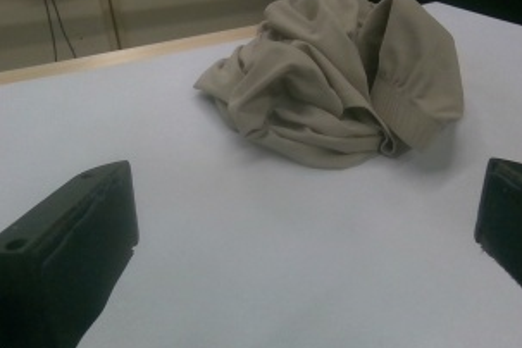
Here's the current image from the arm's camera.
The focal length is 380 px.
Query: Tell me the width of the garment @ (x=341, y=73) in the real world. Tell me briefly.
Result: 5.9 inches
Query: Along the viewing direction, how far away is the garment @ (x=341, y=73)? Tell me briefly.
Result: About 11.3 inches.
